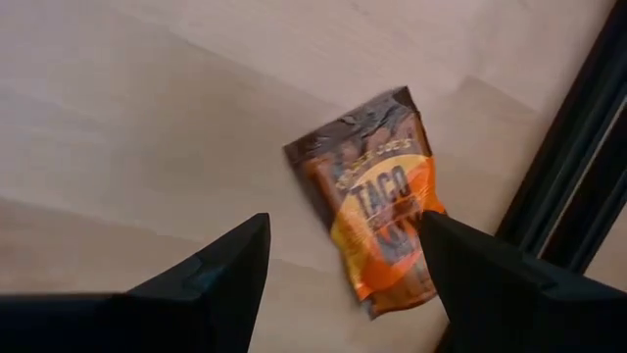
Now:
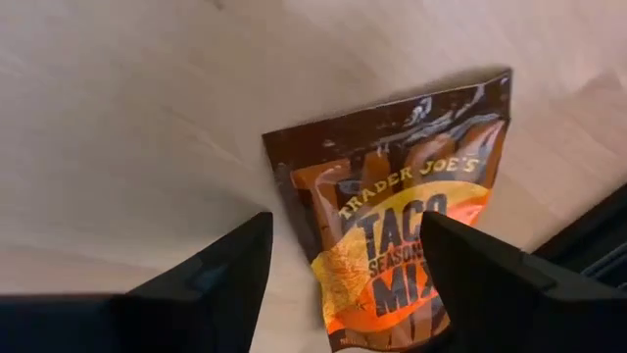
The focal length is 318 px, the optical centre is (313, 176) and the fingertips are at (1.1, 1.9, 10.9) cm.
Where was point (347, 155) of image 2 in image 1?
[330, 149]
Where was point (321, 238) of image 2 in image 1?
[331, 206]
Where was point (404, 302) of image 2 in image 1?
[402, 253]
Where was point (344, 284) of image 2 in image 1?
[354, 243]
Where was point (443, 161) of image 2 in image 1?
[389, 144]
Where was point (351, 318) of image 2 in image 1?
[371, 276]
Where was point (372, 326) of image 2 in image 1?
[386, 280]
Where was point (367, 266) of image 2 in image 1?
[367, 223]
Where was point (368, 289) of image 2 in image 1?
[372, 244]
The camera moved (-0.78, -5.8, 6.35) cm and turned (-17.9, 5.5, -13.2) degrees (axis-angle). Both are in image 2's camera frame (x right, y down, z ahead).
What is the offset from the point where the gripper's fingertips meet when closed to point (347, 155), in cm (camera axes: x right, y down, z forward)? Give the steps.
Same point in image 1: (330, 149)
Lens distortion: small
With the camera's turn undone = (330, 149) rotated by (17.9, -5.5, 13.2) degrees = (318, 45)
Shift in y = 45 - 155 = -110 px
Pixels from centre = 45 - 176 = -131 px
Depth = (focal length * move down - pixels from centre * move ahead) / shift = (318 * (-5.8) - (-131) * 6.35) / (-110) = (-1844.4 - (-831.85)) / (-110) = -1012.55 / (-110) = 9.2 cm
Right of the camera = (x - centre x) * depth / focal length = (347 - 313) * 9.2 / 318 = 1.0 cm
Down from the camera = (y - centre y) * depth / focal length = (155 - 176) * 9.2 / 318 = -0.6 cm
Offset = (right, down, depth) - fingertips = (1.0, -0.6, 9.2) - (1.1, 1.9, 10.9) = (-0.1, -2.5, -1.7) cm
Is that point where the fingertips would close? no
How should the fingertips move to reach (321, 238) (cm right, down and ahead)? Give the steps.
Same point in image 1: (331, 206)
Lens distortion: small
With the camera's turn undone = (331, 206) rotated by (17.9, -5.5, 13.2) degrees = (305, 106)
Shift in y = 106 - 238 = -132 px
Pixels from centre = 106 - 176 = -70 px
Depth = (focal length * move down - pixels from centre * move ahead) / shift = (318 * (-5.8) - (-70) * 6.35) / (-132) = (-1844.4 - (-444.5)) / (-132) = -1399.9 / (-132) = 10.6 cm
Right of the camera = (x - centre x) * depth / focal length = (321 - 313) * 10.6 / 318 = 0.3 cm
Down from the camera = (y - centre y) * depth / focal length = (238 - 176) * 10.6 / 318 = 2.1 cm
Offset = (right, down, depth) - fingertips = (0.3, 2.1, 10.6) - (1.1, 1.9, 10.9) = (-0.8, 0.2, -0.3) cm
Is that point where the fingertips would close? yes
